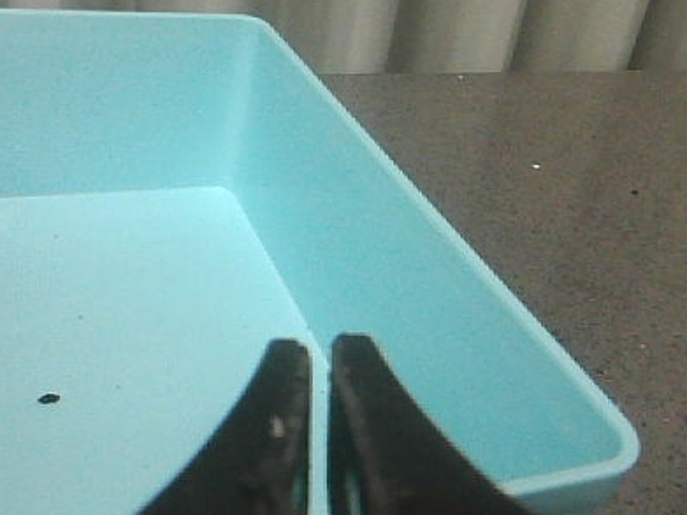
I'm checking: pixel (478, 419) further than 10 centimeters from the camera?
yes
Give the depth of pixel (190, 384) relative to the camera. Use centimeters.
35.1 centimeters
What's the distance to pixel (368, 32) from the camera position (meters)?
0.686 meters
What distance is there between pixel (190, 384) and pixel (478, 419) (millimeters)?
129 millimeters
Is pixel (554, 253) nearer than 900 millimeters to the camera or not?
yes
